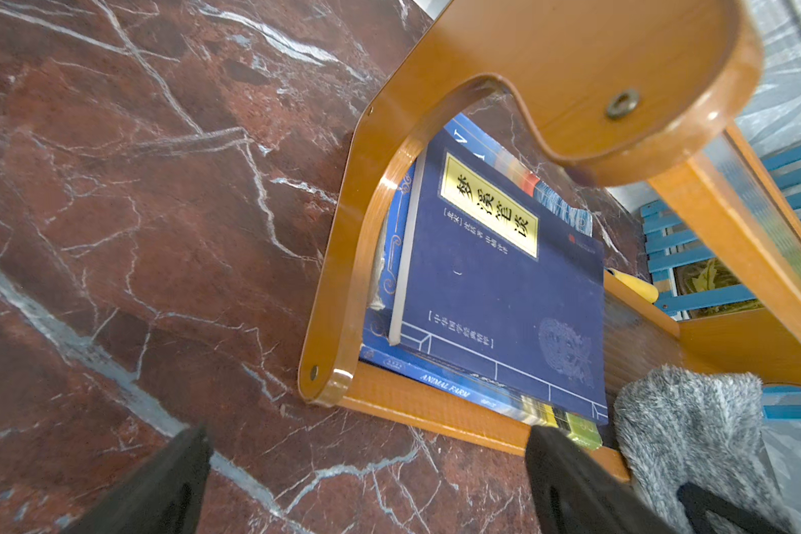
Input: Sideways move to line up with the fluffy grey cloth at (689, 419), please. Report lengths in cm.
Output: 24.8 centimeters right.
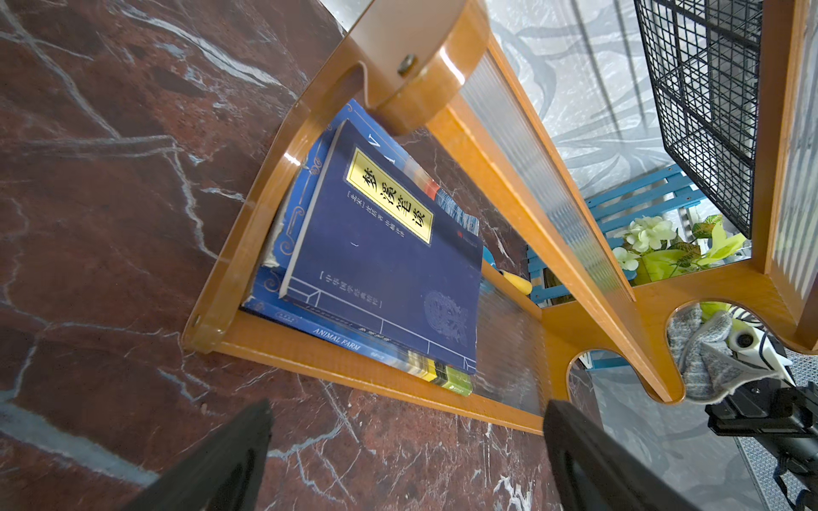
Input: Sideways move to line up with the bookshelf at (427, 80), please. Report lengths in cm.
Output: 0.5 centimeters right.
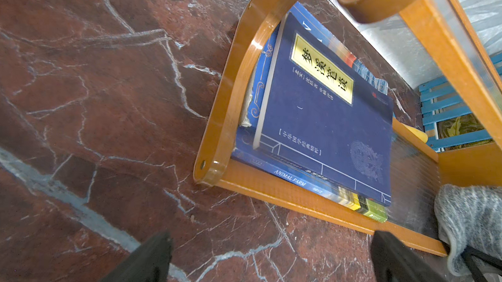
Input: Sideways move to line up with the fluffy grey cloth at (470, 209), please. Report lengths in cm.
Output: 32.9 centimeters right.
